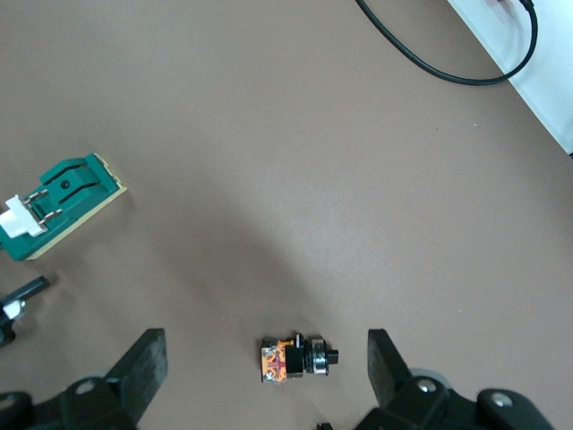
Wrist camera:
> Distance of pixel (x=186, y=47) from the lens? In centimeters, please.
roughly 36.8 centimeters
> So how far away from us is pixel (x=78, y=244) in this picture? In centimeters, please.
roughly 35.9 centimeters
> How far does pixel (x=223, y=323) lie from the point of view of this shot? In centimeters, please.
roughly 36.2 centimeters
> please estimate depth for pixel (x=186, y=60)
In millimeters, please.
roughly 368 millimeters
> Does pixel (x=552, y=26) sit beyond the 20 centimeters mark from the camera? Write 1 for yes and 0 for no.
1
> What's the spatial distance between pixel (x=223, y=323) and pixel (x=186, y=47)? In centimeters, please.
roughly 29.6 centimeters
